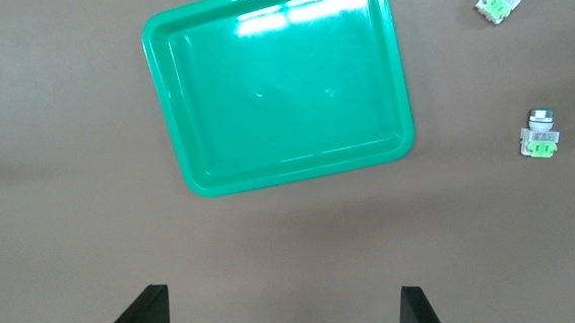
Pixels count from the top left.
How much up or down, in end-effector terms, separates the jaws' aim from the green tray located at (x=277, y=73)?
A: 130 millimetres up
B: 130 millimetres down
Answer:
A
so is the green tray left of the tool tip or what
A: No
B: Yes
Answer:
B
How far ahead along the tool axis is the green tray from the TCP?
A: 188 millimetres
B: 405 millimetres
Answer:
B
